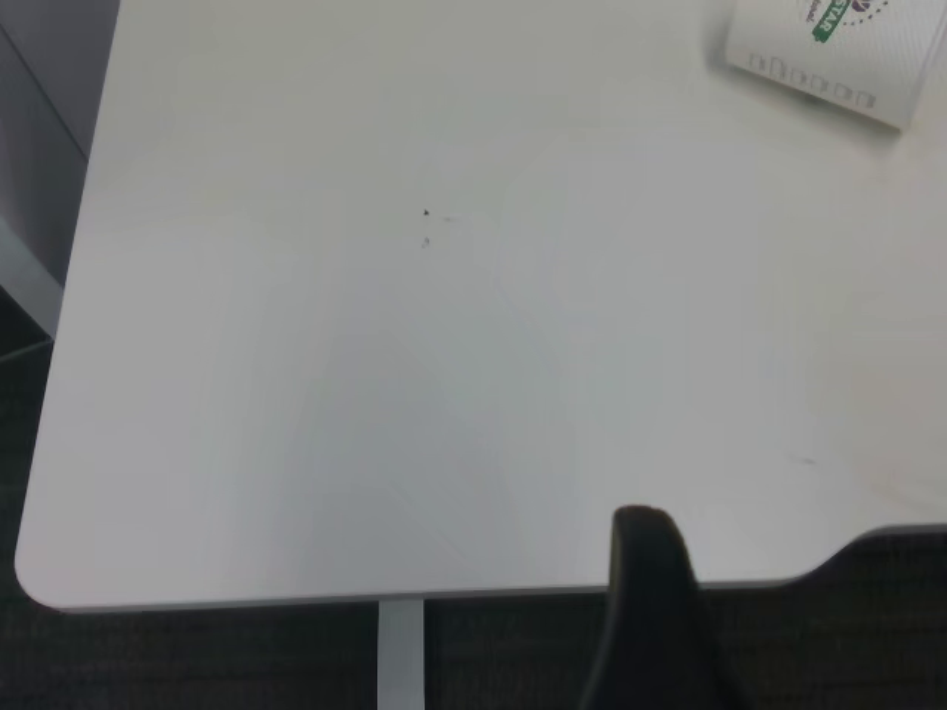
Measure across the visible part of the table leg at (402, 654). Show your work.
Real size: about 6.8 cm
Edges: (378, 654), (423, 654)
Size in pixels = 423 - 378 = 45 px
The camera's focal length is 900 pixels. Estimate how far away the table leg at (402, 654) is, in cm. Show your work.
Depth = focal length * real size / size in pixels = 900 * 6.8 / 45 = 136.0 cm
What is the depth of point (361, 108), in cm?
60.8
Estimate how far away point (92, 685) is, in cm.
137.4
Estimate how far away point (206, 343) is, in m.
0.536
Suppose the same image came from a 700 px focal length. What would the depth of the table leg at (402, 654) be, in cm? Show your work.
Depth = focal length * real size / size in pixels = 700 * 6.8 / 45 = 105.8 cm
